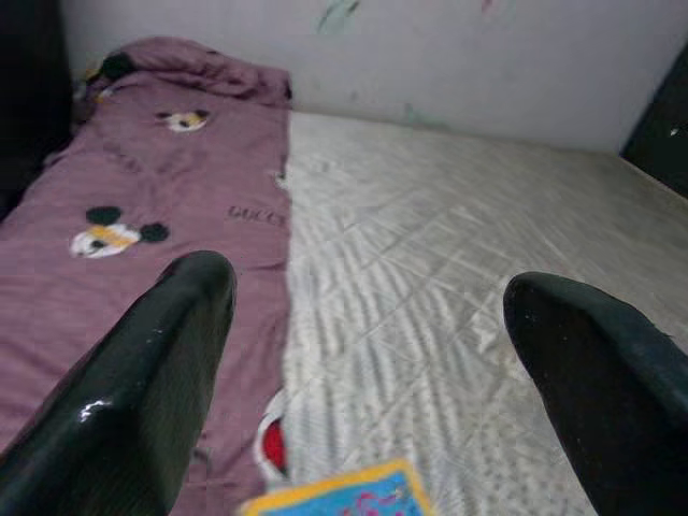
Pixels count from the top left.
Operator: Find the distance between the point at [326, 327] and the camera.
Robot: ~615 millimeters
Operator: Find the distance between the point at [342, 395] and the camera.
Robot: ~528 millimeters
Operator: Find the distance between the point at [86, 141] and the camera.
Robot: ~846 millimeters
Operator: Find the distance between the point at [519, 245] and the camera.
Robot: ~910 millimeters
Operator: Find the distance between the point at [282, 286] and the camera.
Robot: ~650 millimeters
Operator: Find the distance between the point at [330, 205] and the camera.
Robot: ~888 millimeters
